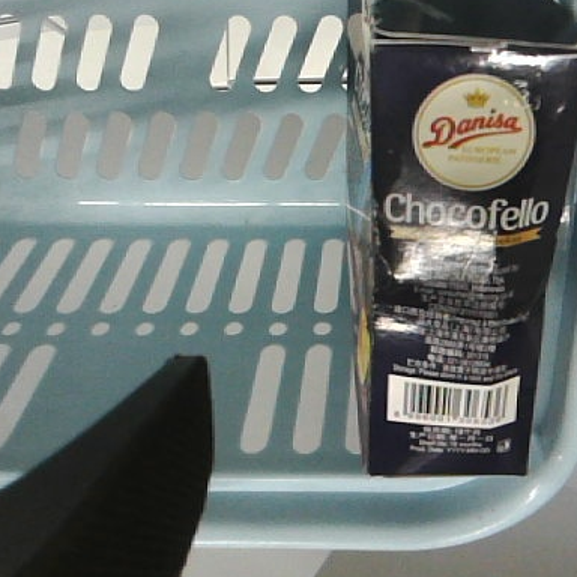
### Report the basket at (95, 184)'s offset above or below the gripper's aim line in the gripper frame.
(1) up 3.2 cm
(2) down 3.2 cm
2

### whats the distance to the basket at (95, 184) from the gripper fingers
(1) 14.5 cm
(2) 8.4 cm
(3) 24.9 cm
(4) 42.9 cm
3

